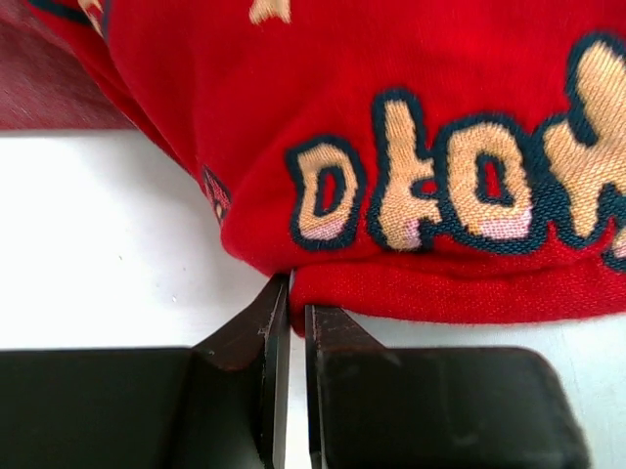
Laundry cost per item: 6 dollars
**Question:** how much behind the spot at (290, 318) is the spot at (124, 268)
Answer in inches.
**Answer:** 4.5 inches.

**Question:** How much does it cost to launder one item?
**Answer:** 6 dollars

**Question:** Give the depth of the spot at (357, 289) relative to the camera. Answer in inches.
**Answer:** 4.6 inches.

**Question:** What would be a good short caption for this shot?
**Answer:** Black gripper at a red cloth's edge

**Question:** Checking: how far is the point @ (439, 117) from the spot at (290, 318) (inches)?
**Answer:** 2.9 inches.

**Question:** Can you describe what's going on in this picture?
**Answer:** Two black gripper fingers at the bottom of the view are closed on or near the edge of a red cloth. The cloth has tan letter-like shapes outlined in dark navy, and it lies over a white surface. A duller red material shows in the upper left corner.

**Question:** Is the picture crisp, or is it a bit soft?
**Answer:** It looks a bit soft and grainy, though the main shapes are still clear.

